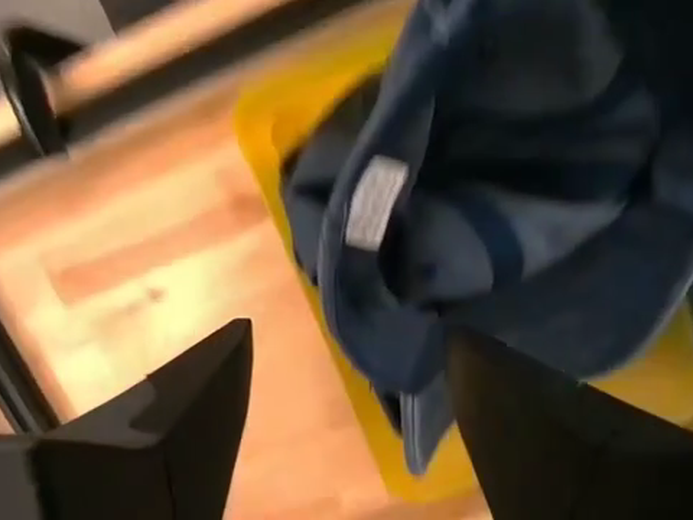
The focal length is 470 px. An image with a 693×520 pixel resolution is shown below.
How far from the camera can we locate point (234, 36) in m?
0.270

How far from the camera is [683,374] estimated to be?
0.283 metres

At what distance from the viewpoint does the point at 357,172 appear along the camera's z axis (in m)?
0.150

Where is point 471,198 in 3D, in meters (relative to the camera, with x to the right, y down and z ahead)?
(0.059, -0.029, 0.226)

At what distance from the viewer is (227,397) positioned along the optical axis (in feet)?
0.261

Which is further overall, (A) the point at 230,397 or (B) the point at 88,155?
(B) the point at 88,155

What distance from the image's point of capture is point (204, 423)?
6.8 centimetres

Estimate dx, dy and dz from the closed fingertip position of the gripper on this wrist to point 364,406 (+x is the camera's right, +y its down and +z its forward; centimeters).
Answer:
(1.0, 8.2, 21.5)

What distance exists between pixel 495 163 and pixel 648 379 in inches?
6.91

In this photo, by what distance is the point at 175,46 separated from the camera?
27.0 cm

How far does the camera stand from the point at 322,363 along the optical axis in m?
0.320

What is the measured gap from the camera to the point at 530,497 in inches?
2.92

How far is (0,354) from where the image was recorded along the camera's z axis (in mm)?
307

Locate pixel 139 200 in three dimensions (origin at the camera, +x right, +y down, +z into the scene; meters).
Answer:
(-0.132, -0.038, 0.289)

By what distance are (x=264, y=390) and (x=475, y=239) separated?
7.25 inches

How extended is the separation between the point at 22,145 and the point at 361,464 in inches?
12.14

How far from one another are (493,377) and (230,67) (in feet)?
0.828

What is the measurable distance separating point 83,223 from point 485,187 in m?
0.245

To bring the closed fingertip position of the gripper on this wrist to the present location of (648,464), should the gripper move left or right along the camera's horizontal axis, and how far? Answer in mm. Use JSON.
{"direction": "right", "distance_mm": 31}

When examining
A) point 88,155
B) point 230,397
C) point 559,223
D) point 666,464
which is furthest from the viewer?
point 88,155

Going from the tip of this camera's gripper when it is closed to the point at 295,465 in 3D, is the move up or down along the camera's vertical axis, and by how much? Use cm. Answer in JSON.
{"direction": "down", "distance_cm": 13.0}

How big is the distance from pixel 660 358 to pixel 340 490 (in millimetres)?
227

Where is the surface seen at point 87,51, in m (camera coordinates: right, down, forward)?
(-0.154, -0.124, 0.267)

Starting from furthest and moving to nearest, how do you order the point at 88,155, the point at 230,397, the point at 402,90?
the point at 88,155 → the point at 402,90 → the point at 230,397

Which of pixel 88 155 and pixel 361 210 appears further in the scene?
pixel 88 155

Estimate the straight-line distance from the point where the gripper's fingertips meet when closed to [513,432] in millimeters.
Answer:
41

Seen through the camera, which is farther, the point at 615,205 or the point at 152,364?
the point at 152,364
